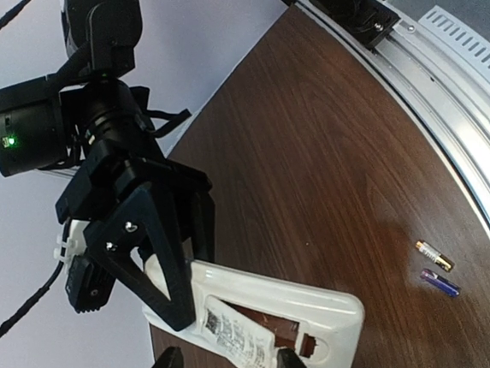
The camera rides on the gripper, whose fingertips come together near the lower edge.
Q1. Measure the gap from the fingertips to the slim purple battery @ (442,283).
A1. ~23.3 centimeters

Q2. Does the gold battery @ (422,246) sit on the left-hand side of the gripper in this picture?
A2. No

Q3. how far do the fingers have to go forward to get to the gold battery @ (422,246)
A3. ~13.8 centimeters

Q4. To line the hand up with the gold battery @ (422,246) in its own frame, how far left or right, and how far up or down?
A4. 18.8 centimeters right / 4.0 centimeters down

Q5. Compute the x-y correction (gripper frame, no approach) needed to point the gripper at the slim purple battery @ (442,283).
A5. 20.0 centimeters right / 6.2 centimeters down

